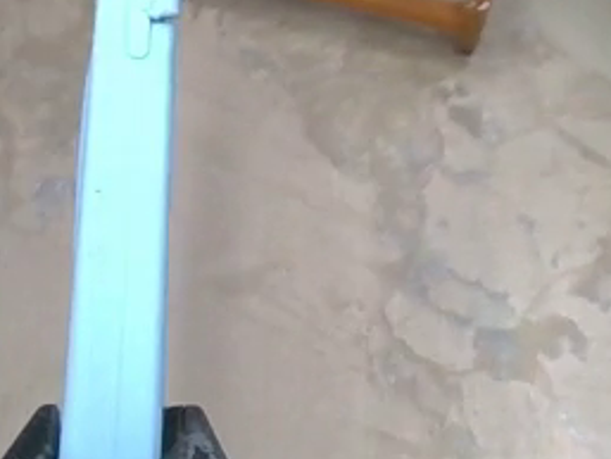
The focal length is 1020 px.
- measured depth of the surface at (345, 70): 50.9cm.
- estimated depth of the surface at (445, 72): 51.3cm.
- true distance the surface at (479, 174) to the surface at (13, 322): 21.8cm.
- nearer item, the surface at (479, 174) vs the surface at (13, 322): The surface at (13, 322).
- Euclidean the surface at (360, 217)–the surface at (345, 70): 9.1cm.
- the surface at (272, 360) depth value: 40.7cm.
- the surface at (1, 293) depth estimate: 41.4cm.
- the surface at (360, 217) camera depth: 45.5cm.
